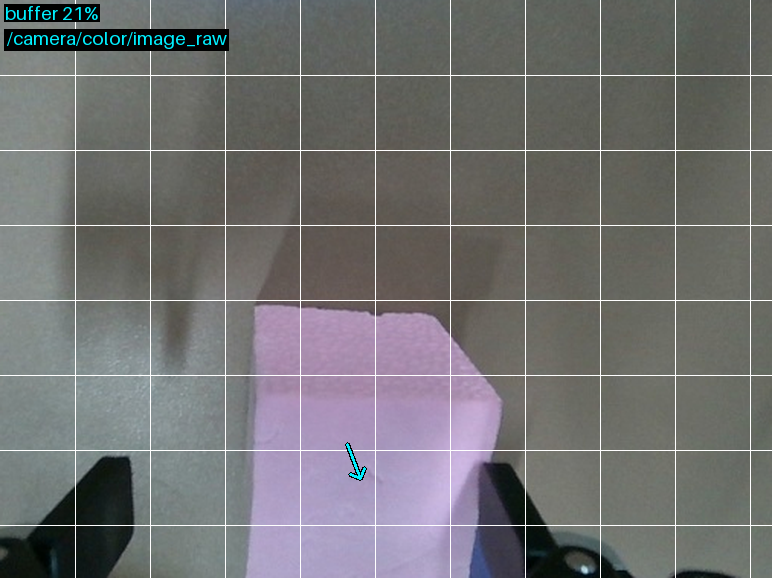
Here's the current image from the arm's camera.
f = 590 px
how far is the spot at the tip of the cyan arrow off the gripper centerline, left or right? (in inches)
0.6 inches to the right, roughly.
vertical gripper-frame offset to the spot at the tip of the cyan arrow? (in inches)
0.5 inches up.
